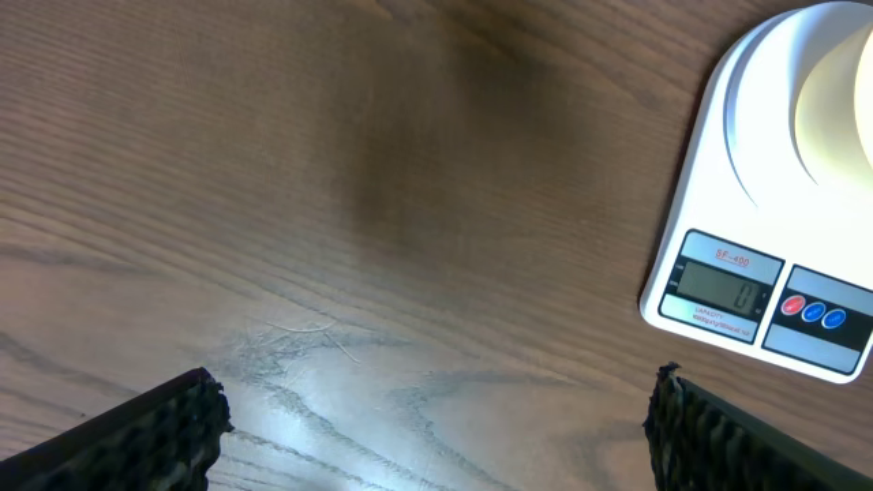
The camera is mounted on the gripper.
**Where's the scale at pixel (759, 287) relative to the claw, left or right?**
Right.

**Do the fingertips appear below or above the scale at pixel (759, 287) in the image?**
Below.

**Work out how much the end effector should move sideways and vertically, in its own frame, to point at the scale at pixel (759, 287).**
Right: 7.6 inches and down: 2.6 inches.

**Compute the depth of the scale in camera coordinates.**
10.4 inches.

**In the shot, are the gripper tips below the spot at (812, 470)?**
No.

